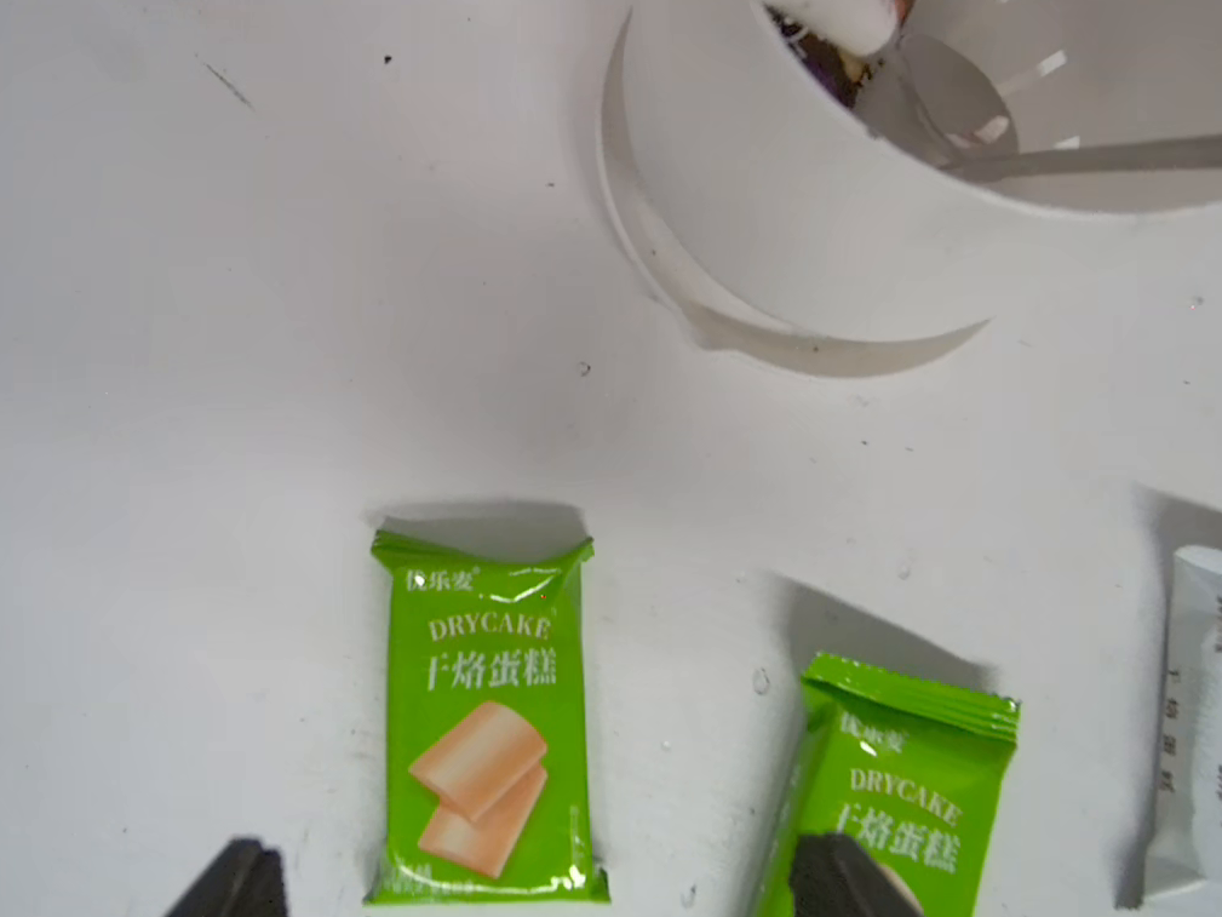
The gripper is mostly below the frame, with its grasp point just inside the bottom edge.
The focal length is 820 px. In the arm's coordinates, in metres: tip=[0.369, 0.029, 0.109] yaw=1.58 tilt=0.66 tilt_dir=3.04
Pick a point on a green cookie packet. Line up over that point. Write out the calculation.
Green cookie packet: at (485, 715)
Spot straight below the gripper: (510, 730)
Offset right in the image ≈ -0.006 m
Offset up in the image ≈ 0.003 m
Image right, in the arm's axes = (cos(yaw), sin(yaw)) = (cos(1.58), sin(1.58)) = (-0.009, 1.000)
Image up, in the arm's axes = (-sin(yaw), cos(yaw)) = (-1.000, -0.009)
Move = offset right × image right + offset up × image up = -0.006 × (-0.009, 1.000) + 0.003 × (-1.000, -0.009) = (-0.003, -0.006) m
Goal = tip + move = (0.369, 0.029) + (-0.003, -0.006) = (0.366, 0.023) m
Distance to move = √((-0.003)² + (-0.006)²) = 0.007 m
Lined up already (within 0.02 m)? 0.007 < 0.02, so yes
